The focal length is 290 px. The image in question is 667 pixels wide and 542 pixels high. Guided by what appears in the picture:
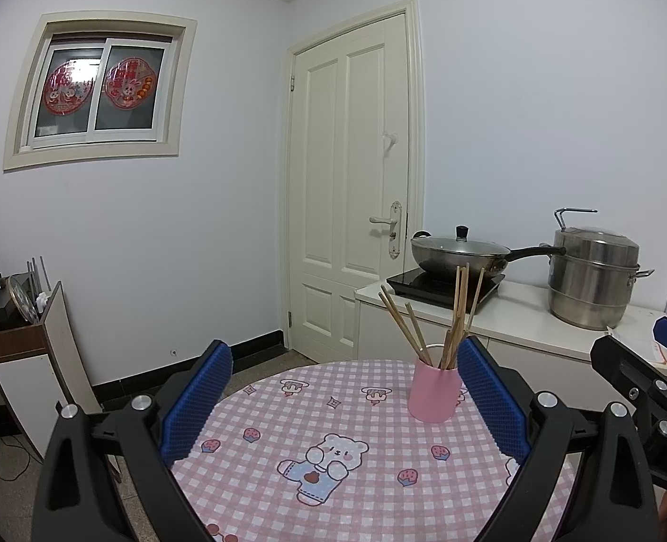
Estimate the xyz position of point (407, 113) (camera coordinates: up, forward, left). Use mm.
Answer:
(686, 1123, -318)

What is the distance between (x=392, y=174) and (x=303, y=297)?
949mm

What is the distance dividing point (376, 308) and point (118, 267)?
1288mm

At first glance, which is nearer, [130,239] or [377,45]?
[377,45]

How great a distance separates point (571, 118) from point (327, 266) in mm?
1395

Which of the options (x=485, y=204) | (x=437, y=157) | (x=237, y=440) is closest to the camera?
(x=237, y=440)

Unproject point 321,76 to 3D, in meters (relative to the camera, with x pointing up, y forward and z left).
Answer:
(1.114, 1.423, 0.080)

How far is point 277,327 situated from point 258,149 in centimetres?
120.1

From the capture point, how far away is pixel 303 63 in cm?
149.4

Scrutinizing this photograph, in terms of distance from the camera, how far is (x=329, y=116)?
56.63 inches

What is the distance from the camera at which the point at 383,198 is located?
51.30 inches

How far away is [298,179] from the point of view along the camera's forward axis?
1684 millimetres

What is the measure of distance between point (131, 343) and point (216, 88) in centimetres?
151.1

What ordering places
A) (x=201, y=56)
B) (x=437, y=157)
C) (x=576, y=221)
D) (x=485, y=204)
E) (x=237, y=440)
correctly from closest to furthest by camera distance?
(x=237, y=440), (x=576, y=221), (x=485, y=204), (x=437, y=157), (x=201, y=56)

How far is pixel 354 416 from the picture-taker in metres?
0.433

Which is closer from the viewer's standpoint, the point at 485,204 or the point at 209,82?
the point at 485,204

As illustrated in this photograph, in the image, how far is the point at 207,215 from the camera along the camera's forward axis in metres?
1.522

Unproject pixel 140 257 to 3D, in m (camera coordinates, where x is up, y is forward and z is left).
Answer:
(0.059, 1.286, 1.007)

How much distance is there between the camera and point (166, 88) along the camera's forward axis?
1.212 metres

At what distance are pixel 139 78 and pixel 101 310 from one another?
1.266 meters

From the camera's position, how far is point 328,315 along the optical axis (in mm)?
1699

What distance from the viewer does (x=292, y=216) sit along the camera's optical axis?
177.1cm

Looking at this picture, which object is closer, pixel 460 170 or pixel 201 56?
pixel 460 170
